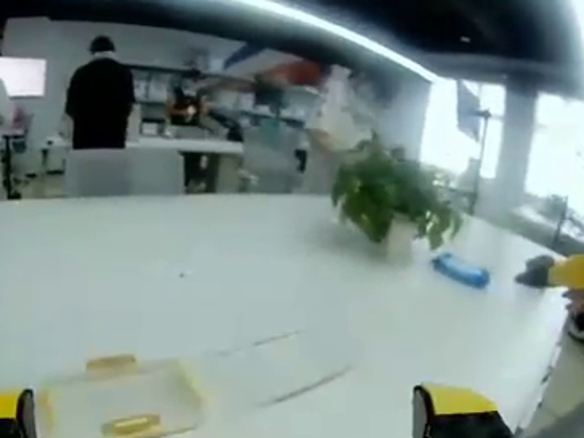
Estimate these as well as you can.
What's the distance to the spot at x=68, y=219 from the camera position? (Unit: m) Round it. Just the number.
0.8
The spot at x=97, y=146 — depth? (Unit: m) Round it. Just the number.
2.0
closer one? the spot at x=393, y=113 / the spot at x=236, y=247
spot at x=236, y=247
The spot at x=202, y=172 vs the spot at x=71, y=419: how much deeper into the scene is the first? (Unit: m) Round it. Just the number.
3.4
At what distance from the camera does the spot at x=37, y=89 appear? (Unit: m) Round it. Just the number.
2.0
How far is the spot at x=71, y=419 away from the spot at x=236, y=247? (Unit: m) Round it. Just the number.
0.6
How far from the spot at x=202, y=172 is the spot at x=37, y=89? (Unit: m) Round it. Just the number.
2.0
